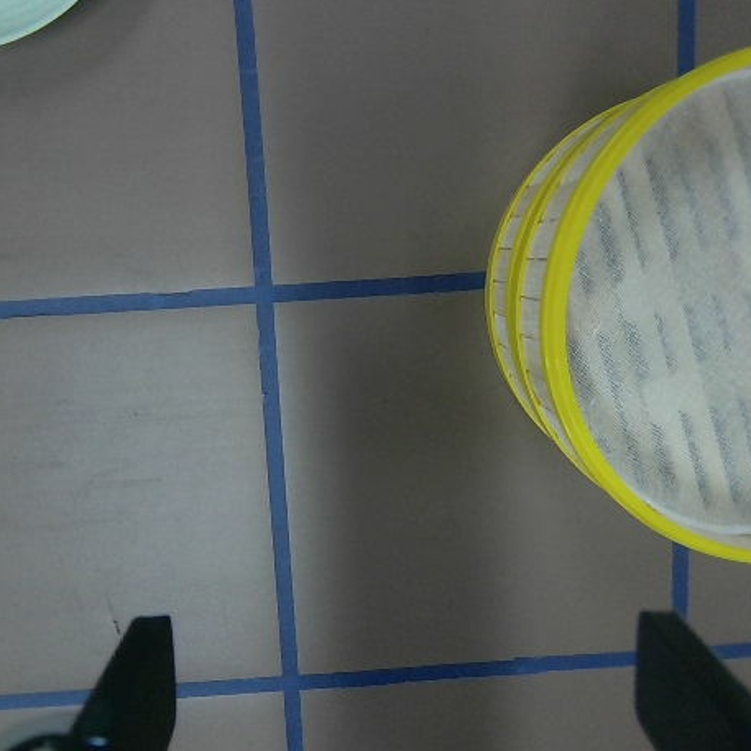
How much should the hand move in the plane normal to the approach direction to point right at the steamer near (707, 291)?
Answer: 157mm to the right, 68mm up
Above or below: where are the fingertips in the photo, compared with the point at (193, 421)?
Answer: below
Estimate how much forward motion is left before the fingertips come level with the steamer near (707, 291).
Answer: 198mm
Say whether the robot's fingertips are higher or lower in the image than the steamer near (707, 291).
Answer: lower
